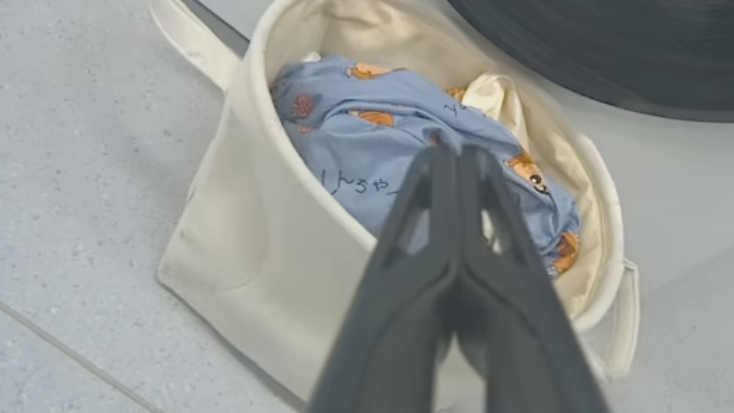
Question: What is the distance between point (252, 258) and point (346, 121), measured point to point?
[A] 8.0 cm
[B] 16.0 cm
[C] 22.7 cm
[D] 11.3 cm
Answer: [D] 11.3 cm

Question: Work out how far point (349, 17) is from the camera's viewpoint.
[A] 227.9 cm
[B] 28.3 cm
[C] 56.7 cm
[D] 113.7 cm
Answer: [C] 56.7 cm

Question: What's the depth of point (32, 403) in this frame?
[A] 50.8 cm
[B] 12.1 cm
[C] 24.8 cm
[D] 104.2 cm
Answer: [A] 50.8 cm

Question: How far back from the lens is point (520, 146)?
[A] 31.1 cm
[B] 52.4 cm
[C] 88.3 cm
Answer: [B] 52.4 cm

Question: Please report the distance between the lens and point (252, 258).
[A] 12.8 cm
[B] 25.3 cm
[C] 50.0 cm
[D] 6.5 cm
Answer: [C] 50.0 cm

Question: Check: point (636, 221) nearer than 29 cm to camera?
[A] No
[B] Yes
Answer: [A] No

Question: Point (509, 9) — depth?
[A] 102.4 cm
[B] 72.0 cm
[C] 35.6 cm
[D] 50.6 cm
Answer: [D] 50.6 cm

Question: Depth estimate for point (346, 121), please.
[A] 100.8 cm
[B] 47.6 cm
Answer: [B] 47.6 cm

